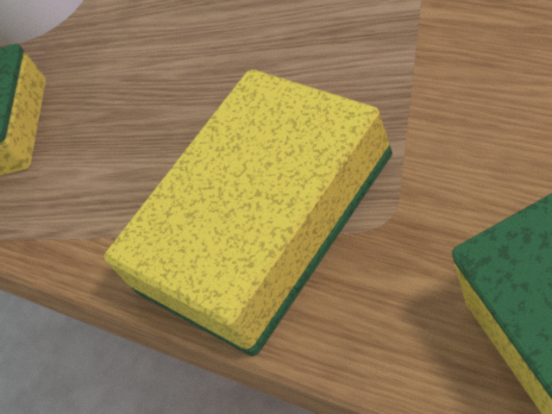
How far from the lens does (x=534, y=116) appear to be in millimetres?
356

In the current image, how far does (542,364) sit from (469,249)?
0.048 metres

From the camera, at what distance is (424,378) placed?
0.307 m

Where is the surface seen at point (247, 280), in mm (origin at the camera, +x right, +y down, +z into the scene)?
(-11, 28, 317)

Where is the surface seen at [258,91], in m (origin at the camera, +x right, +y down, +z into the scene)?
(-0.008, -0.051, 0.371)

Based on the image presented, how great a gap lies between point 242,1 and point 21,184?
154 millimetres

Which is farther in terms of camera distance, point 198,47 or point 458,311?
point 198,47

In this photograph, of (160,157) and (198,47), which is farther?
(198,47)

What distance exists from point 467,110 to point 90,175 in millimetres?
187

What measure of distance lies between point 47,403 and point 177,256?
0.949 metres

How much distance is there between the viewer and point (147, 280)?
333 mm

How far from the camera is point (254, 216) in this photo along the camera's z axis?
0.333 meters

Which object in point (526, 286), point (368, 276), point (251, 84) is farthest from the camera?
point (251, 84)

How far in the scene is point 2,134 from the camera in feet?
1.364

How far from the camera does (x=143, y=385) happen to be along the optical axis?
45.88 inches

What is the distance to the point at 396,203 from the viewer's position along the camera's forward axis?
35.3 centimetres

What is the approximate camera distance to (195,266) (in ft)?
1.076

